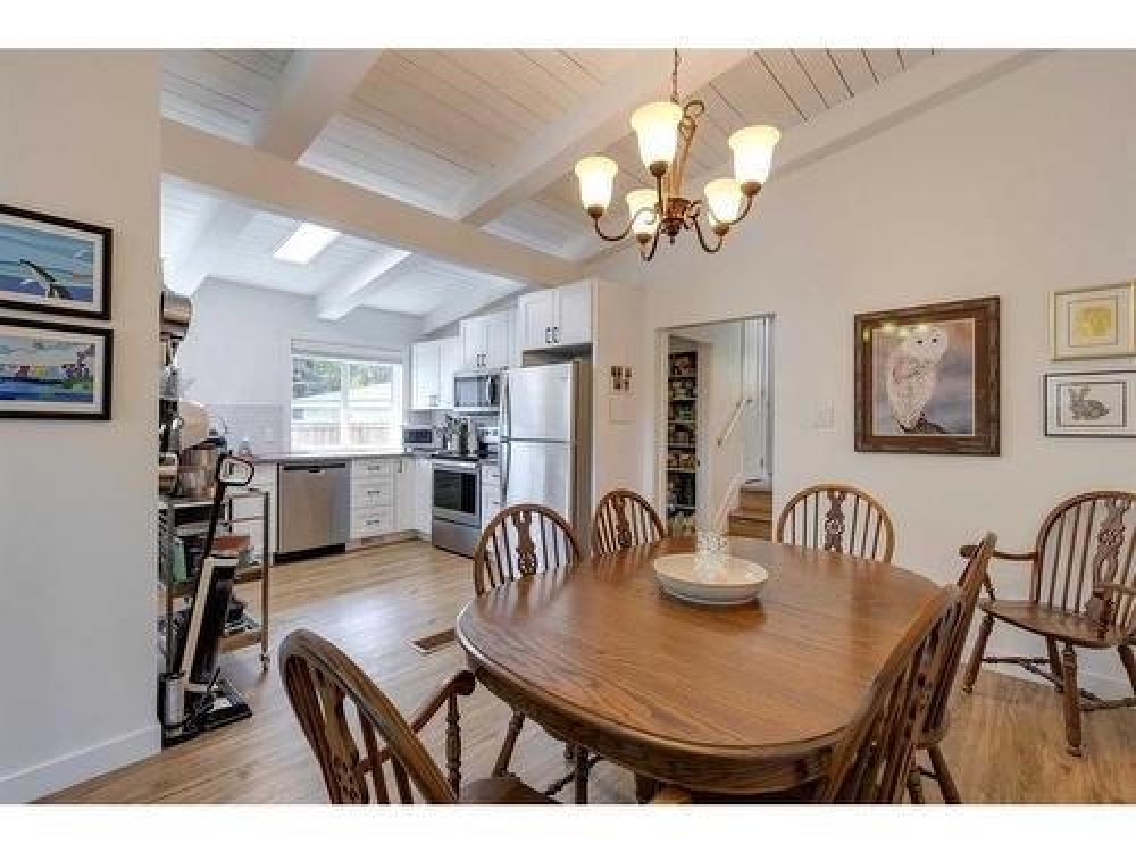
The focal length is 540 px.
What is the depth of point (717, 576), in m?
1.479
